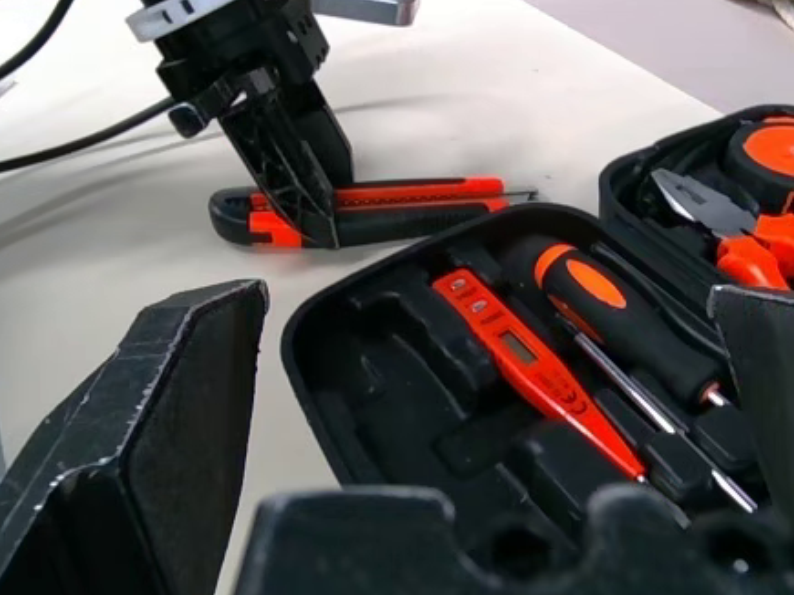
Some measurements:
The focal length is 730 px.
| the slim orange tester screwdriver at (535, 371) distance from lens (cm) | 24.4 |
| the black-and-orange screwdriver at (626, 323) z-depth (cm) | 25.6 |
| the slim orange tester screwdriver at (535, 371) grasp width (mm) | 18 |
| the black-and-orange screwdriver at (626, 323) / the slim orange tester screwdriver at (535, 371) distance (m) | 0.038 |
